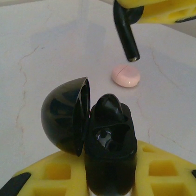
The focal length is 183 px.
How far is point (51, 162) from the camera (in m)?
0.07
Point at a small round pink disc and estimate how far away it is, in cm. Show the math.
Location: (126, 76)
Edges: (111, 72), (139, 79)
Size in pixels = √((139 − 111)² + (79 − 72)²) = 29 px
True size ≈ 4.9 cm
Depth = focal length × true size ÷ size in pixels = 183 × 4.9 ÷ 29 = 30.9 cm
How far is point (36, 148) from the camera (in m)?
0.20
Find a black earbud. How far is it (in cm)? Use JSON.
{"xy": [126, 36], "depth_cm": 7.6}
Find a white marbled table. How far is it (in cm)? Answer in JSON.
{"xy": [29, 57], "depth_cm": 32.3}
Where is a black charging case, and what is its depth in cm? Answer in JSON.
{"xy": [110, 145], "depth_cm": 7.2}
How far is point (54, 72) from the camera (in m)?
0.30
